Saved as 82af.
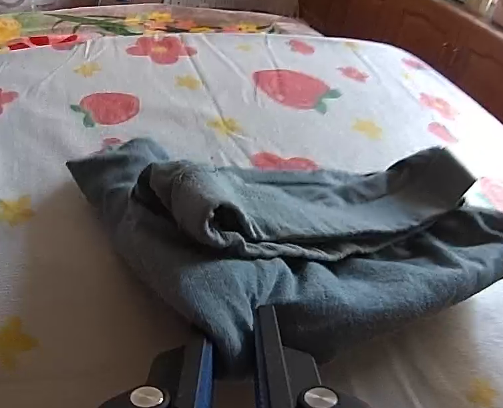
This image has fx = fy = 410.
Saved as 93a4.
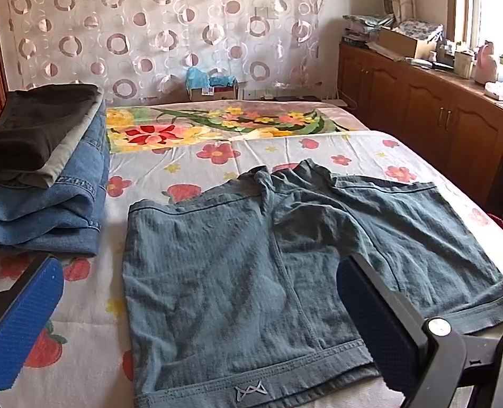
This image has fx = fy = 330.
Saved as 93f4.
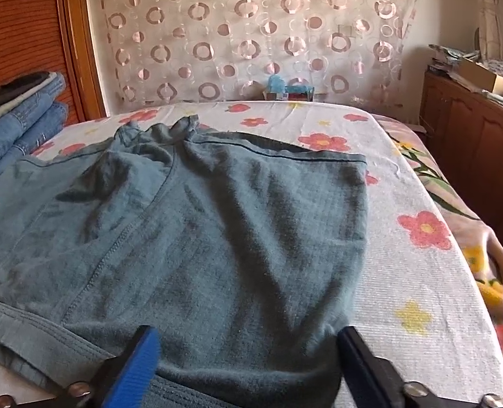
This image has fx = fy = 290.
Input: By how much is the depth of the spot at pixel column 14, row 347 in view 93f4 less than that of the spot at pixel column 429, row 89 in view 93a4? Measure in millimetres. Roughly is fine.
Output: 1315mm
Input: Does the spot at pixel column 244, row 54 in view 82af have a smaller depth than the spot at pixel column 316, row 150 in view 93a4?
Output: yes
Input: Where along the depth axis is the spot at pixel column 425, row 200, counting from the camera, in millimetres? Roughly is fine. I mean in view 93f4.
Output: ~182mm
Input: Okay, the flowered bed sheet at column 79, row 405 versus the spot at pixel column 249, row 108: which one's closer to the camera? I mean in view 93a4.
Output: the flowered bed sheet at column 79, row 405
